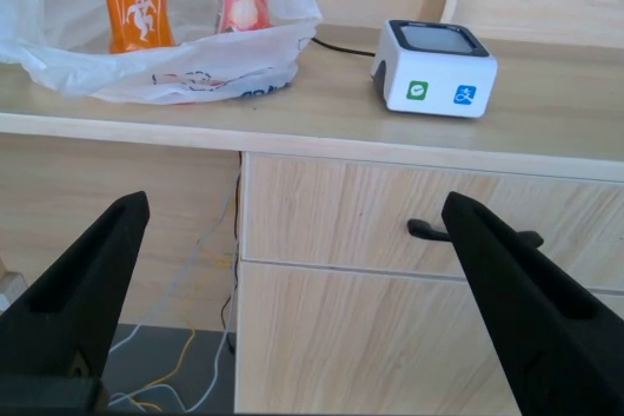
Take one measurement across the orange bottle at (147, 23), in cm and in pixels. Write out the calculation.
Actual size ≈ 5.4 cm
Edges: (112, 26), (169, 22)
Size in pixels = √((169 - 112)² + (26 - 22)²) = 57 px
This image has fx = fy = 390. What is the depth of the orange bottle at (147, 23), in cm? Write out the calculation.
Distance = focal length × actual size / size in pixels = 390 × 5.4 / 57 = 36.9 cm
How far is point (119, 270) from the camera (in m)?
0.11
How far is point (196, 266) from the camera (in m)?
1.05
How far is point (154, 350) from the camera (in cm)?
114.4
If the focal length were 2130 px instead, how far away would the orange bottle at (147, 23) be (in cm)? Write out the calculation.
Distance = focal length × actual size / size in pixels = 2130 × 5.4 / 57 = 201.8 cm
